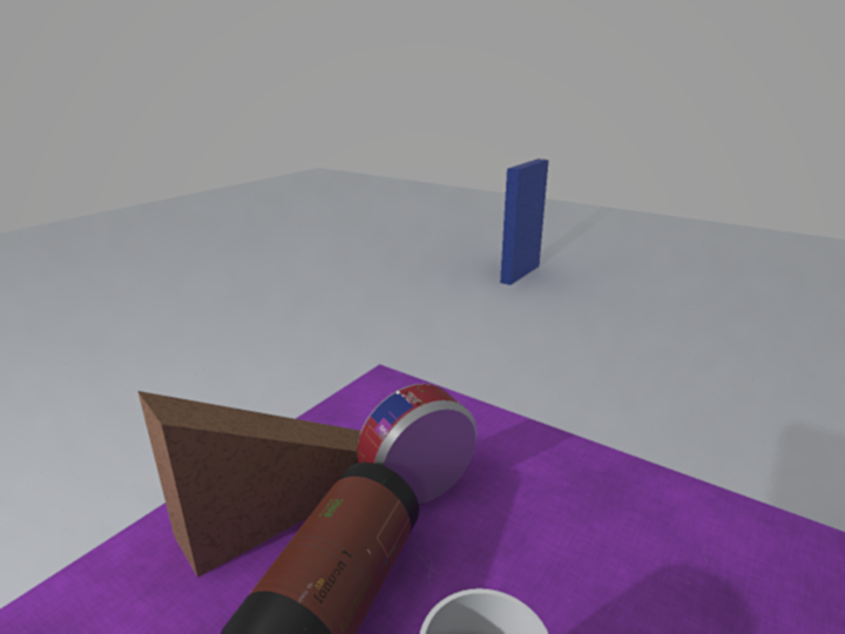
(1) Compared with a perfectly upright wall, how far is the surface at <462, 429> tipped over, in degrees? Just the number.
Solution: 0
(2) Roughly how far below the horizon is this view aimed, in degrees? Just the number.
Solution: 25
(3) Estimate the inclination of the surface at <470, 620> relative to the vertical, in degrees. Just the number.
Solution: 2
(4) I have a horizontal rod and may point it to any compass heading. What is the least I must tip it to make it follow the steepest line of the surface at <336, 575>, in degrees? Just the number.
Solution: 33
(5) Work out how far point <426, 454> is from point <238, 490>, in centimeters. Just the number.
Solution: 12
